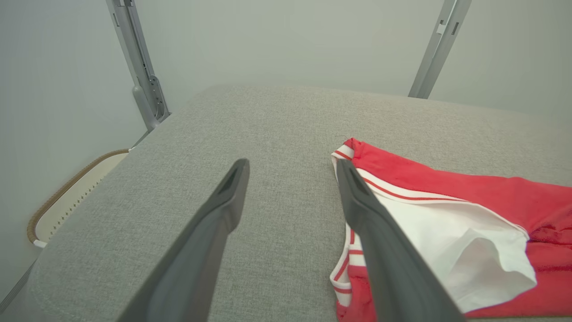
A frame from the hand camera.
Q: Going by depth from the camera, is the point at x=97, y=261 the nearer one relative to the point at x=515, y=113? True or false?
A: true
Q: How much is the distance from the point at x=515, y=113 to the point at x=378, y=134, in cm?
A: ~38.2 centimeters
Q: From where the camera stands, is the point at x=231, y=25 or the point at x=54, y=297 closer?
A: the point at x=54, y=297
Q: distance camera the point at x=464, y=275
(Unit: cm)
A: ~16.2 centimeters
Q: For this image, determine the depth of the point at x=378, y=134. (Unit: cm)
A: ~33.6 centimeters
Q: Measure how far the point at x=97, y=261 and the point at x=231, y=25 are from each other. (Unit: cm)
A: ~73.8 centimeters
